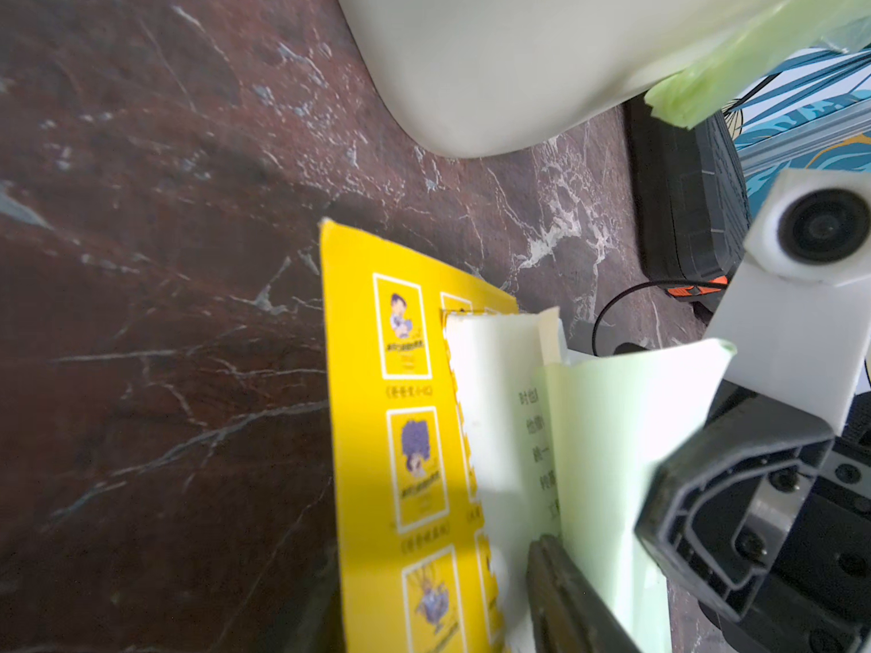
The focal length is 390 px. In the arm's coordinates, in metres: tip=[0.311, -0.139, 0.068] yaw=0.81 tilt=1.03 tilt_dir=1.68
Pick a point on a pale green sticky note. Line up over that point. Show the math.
Pale green sticky note: pixel (626, 405)
Spot straight below the gripper: (439, 551)
Gap right in the picture ≈ 0.014 m
Gap up in the picture ≈ 0.031 m
Picture right, in the arm's axes = (cos(yaw), sin(yaw)) = (cos(0.81), sin(0.81)) = (0.689, 0.724)
Picture up, in the arm's axes = (-sin(yaw), cos(yaw)) = (-0.724, 0.689)
Move = gap right · picture right + gap up · picture up = 0.014 · (0.689, 0.724) + 0.031 · (-0.724, 0.689) = (-0.013, 0.031) m
Target = tip + move = (0.311, -0.139) + (-0.013, 0.031) = (0.298, -0.108) m
Length of the move = √((-0.013)² + 0.031²) = 0.034 m
Lined up already (within 0.02 m)? 0.034 ≥ 0.02, so no
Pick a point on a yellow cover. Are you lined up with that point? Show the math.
Yellow cover: pixel (419, 586)
Spot straight below the gripper: (439, 551)
Gap right in the picture ≈ -0.021 m
Gap up in the picture ≈ 0.000 m
Picture right, in the arm's axes = (cos(yaw), sin(yaw)) = (cos(0.81), sin(0.81)) = (0.689, 0.724)
Picture up, in the arm's axes = (-sin(yaw), cos(yaw)) = (-0.724, 0.689)
Move = gap right · picture right + gap up · picture up = -0.021 · (0.689, 0.724) + 0.000 · (-0.724, 0.689) = (-0.014, -0.015) m
Target = tip + move = (0.311, -0.139) + (-0.014, -0.015) = (0.297, -0.154) m
Length of the move = √((-0.014)² + (-0.015)²) = 0.021 m
Lined up (within 0.02 m)? 0.021 ≥ 0.02, so no
